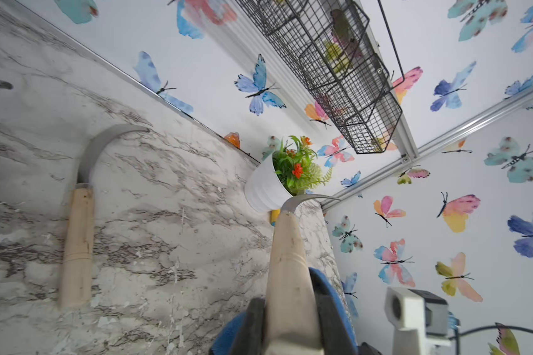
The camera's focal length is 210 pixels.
A ruler laid along the yellow handle @ <75, 278> would read about 5.3 in.
The range from the camera to the white pot is 18.8 in.
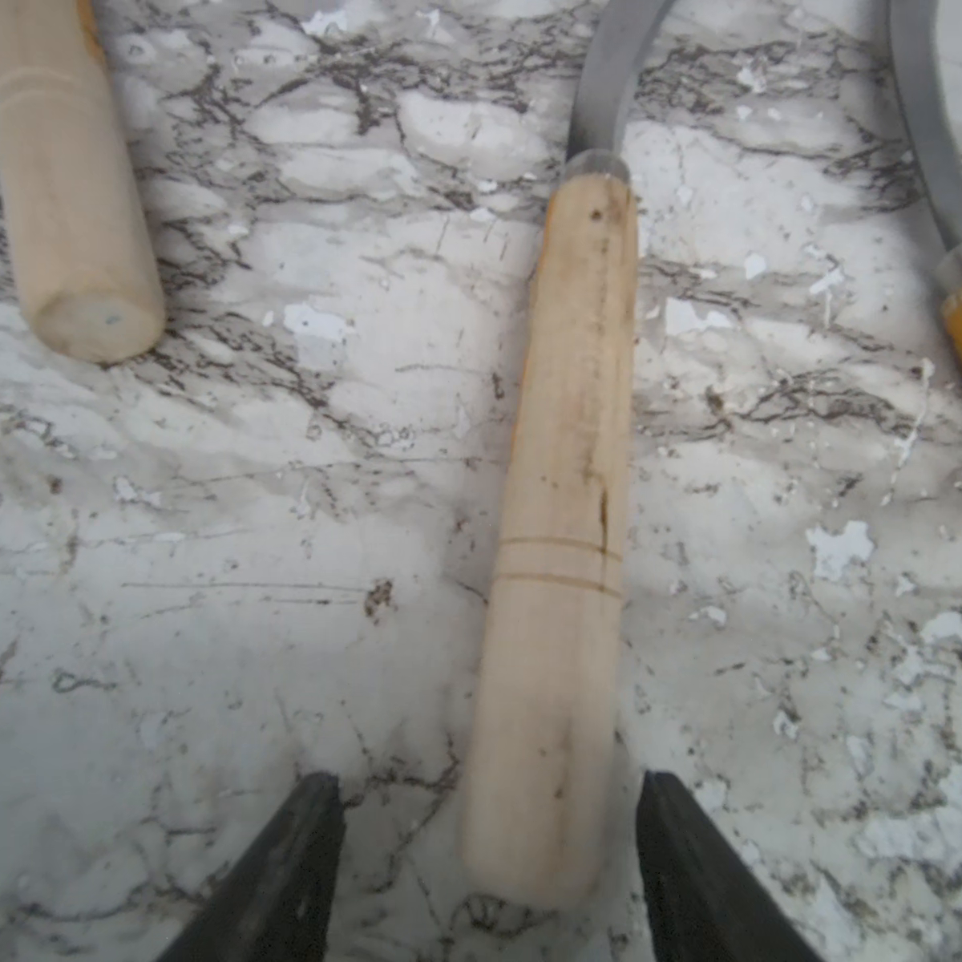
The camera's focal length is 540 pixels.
The range from the camera to the yellow handle @ <544, 723> is 3.5 in.
